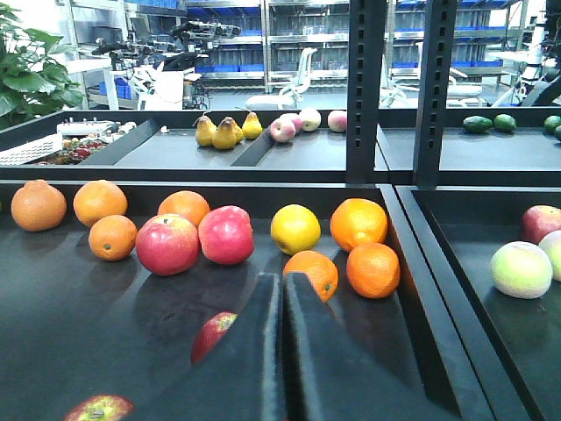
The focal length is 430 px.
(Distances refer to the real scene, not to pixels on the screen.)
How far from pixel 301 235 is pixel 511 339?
312mm

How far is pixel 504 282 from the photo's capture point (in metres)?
0.585

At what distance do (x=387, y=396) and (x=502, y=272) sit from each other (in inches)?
23.46

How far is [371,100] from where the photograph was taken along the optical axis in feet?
2.610

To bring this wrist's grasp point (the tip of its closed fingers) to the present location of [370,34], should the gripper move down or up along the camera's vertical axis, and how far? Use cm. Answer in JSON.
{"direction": "up", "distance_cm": 30.9}

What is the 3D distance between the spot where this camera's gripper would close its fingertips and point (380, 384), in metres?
0.054

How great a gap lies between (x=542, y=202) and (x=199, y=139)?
96.0 cm

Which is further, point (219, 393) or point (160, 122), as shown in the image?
point (160, 122)

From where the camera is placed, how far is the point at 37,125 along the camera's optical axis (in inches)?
58.93

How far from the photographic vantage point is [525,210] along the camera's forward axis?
0.792 m

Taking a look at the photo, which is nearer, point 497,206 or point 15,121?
point 497,206

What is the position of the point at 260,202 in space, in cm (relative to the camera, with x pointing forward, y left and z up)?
(86.2, 3.6, -0.9)

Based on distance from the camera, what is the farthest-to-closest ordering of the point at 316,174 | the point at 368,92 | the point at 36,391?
the point at 316,174 → the point at 368,92 → the point at 36,391

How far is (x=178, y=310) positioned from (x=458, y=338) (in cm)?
35.3

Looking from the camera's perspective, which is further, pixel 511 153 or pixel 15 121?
pixel 15 121

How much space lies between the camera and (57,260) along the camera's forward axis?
0.735 meters

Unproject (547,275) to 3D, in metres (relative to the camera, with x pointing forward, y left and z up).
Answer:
(0.569, -0.349, -0.101)

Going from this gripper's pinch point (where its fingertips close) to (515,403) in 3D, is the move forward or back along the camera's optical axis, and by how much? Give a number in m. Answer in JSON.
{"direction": "forward", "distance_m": 0.235}

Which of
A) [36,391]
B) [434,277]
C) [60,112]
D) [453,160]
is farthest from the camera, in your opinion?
[60,112]

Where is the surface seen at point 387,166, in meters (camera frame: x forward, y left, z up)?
(0.939, -0.233, 0.069)

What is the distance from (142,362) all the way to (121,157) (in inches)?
35.75

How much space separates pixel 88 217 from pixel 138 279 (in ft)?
0.685

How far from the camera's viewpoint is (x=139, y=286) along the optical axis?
0.652 metres

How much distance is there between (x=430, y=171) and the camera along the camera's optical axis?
81.6cm

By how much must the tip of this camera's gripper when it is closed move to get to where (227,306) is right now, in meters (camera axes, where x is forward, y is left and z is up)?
(0.476, 0.071, -0.119)

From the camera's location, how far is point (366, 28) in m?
0.740

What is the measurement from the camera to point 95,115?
5.346ft
